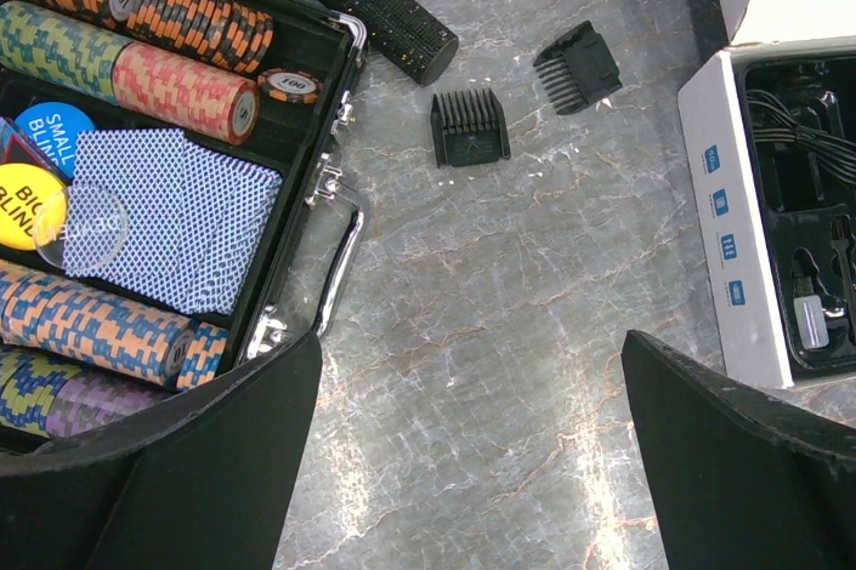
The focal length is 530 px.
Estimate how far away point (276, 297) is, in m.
0.318
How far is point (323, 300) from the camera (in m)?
0.327
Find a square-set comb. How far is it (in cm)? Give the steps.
Location: (574, 66)
Opposite edges: (559, 37), (594, 103)
Size in pixels = √((594 - 559)² + (103 - 37)²) = 75 px
True size ≈ 5.0 cm
Distance = focal length · true size / size in pixels = 530 · 5.0 / 75 = 35.3 cm
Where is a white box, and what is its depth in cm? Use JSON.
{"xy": [786, 21], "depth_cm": 31.3}
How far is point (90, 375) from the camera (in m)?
0.282
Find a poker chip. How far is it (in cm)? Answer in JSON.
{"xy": [289, 85], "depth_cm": 32.0}
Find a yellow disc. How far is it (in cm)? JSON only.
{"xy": [17, 187], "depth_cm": 29.8}
